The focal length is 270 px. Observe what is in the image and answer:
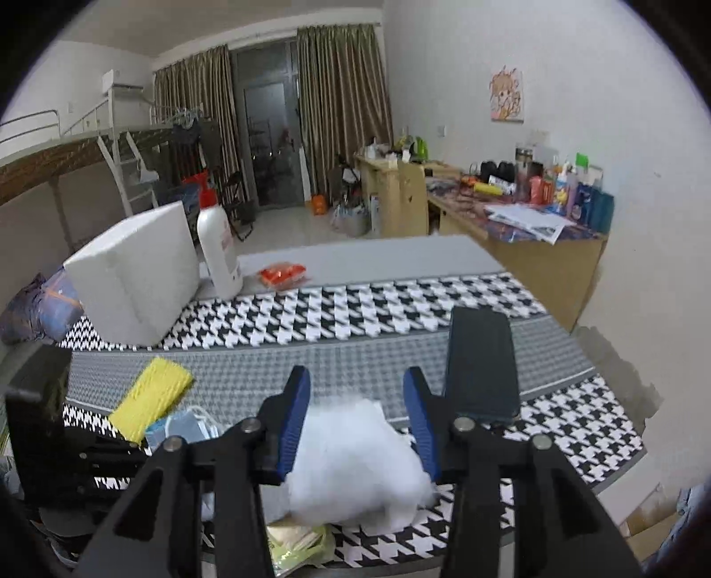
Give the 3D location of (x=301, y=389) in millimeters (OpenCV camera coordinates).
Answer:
(-21, 33, 99)

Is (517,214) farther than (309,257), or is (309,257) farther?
(517,214)

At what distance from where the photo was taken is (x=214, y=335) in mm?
328

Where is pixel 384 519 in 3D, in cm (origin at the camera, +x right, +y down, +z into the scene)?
(1.8, 13.9, 13.5)

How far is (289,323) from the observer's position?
34.0 cm

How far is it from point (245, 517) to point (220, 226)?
0.379 meters

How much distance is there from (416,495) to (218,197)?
13.009ft

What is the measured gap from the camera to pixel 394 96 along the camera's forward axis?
103.59 inches

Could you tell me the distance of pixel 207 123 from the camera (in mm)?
2484

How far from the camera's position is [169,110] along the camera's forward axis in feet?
7.748

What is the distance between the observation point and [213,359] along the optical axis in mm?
291

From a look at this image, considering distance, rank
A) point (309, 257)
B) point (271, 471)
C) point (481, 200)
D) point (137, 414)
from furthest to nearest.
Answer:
1. point (481, 200)
2. point (309, 257)
3. point (137, 414)
4. point (271, 471)

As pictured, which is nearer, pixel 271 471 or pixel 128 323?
pixel 271 471

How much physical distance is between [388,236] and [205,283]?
162.9 cm

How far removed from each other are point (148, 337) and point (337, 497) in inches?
13.00

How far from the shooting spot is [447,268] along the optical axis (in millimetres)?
433

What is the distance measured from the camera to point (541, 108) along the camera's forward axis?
28.93 inches

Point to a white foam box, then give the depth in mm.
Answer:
(133,276), 262 mm
